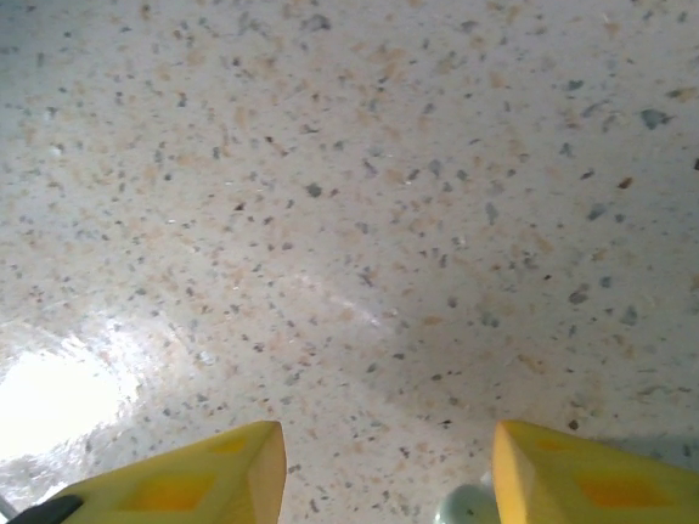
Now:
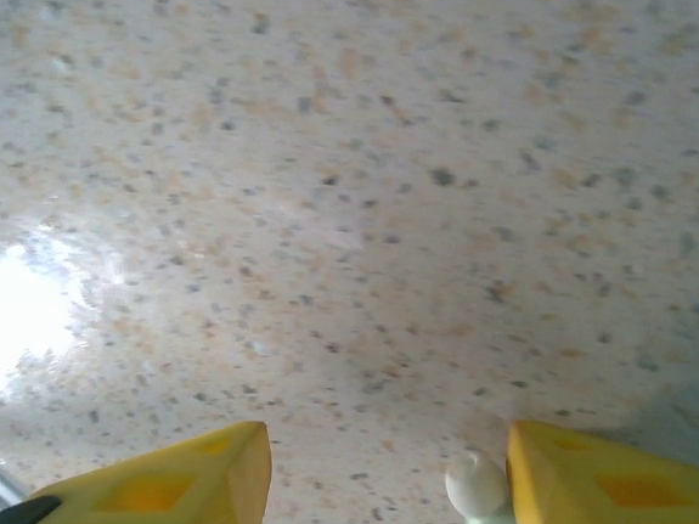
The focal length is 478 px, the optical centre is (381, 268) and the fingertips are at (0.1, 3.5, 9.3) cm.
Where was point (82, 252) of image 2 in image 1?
[75, 296]
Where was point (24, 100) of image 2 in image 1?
[33, 181]
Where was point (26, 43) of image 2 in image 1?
[34, 139]
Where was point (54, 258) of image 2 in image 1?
[55, 305]
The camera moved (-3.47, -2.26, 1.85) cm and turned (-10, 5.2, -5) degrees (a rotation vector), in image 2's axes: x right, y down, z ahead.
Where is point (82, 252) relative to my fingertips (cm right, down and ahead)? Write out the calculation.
Match in image 1: (75, 296)
Lens distortion: small
Corrected for the turn = (75, 296) rotated by (10, -5.2, 5) degrees = (9, 180)
Shift in x = 9 - 82 = -73 px
Pixels from centre = 9 - 381 = -372 px
Depth = (focal length * move right - pixels from centre * move ahead) / shift = (478 * (-3.47) - (-372) * 1.85) / (-73) = (-1658.66 - (-688.2)) / (-73) = -970.46 / (-73) = 13.3 cm
Right of the camera = (x - centre x) * depth / focal length = (82 - 381) * 13.3 / 478 = -8.3 cm
Down from the camera = (y - centre y) * depth / focal length = (252 - 268) * 13.3 / 478 = -0.4 cm
From the fingertips = (right, down, depth) - fingertips = (-8.3, -0.4, 13.3) - (0.1, 3.5, 9.3) = (-8.4, -3.9, 4.0) cm
Would the fingertips close on that exact spot? no
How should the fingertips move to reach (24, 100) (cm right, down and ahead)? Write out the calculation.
Match in image 1: (33, 181)
Lens distortion: small
Corrected for the turn = (33, 181) rotated by (10, -5.2, 5) degrees = (-47, 43)
Shift in x = -47 - 24 = -71 px
Pixels from centre = -47 - 381 = -428 px
Depth = (focal length * move right - pixels from centre * move ahead) / shift = (478 * (-3.47) - (-428) * 1.85) / (-71) = (-1658.66 - (-791.8)) / (-71) = -866.86 / (-71) = 12.2 cm
Right of the camera = (x - centre x) * depth / focal length = (24 - 381) * 12.2 / 478 = -9.1 cm
Down from the camera = (y - centre y) * depth / focal length = (100 - 268) * 12.2 / 478 = -4.3 cm
From the fingertips = (right, down, depth) - fingertips = (-9.1, -4.3, 12.2) - (0.1, 3.5, 9.3) = (-9.2, -7.8, 2.9) cm
Would the fingertips close on that exact spot? no
